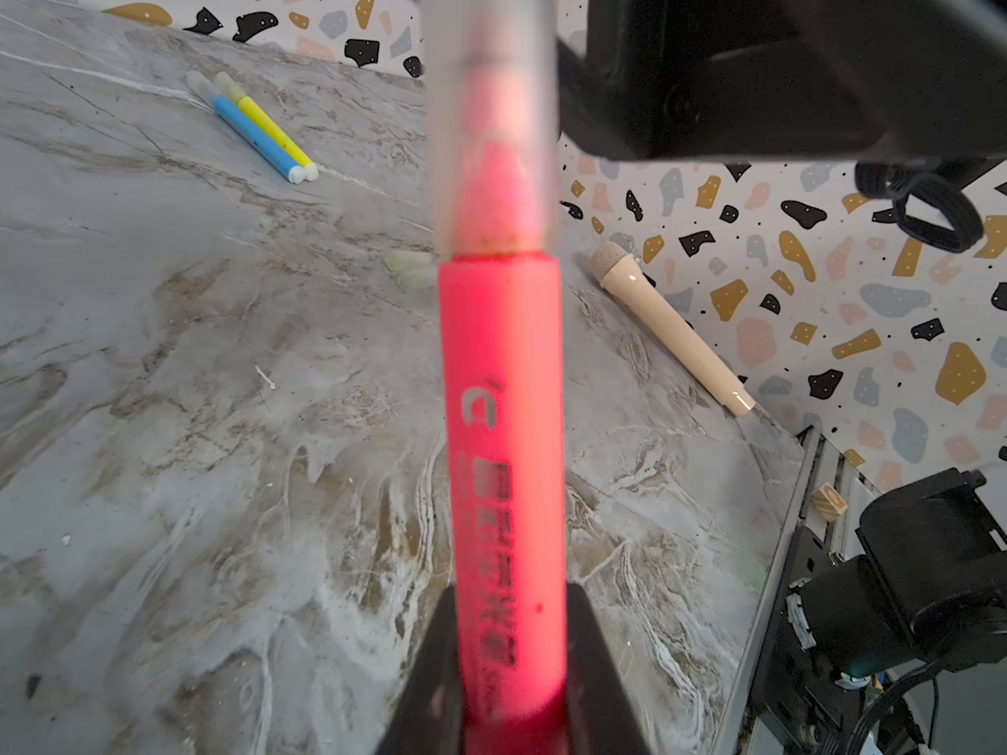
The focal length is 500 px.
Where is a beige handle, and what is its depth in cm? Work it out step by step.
Pixel: (664, 330)
Edge pixels: (597, 251), (755, 409)
Size in pixels = sqrt((755 - 597)**2 + (409 - 251)**2) = 223 px
Physical size ~ 23.5 cm
Distance = focal length * physical size / size in pixels = 500 * 23.5 / 223 = 52.7 cm
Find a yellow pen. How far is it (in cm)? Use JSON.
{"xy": [276, 135], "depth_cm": 42.9}
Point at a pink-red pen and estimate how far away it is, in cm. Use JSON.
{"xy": [502, 444], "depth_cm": 5.7}
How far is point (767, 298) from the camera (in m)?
0.639
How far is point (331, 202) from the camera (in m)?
0.430
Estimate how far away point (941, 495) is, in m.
0.309
